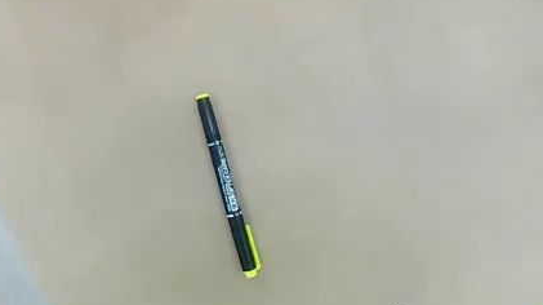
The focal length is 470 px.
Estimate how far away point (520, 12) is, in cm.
29.3
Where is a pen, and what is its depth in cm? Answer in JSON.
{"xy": [228, 185], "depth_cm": 32.3}
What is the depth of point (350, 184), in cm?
32.5
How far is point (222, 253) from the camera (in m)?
0.340
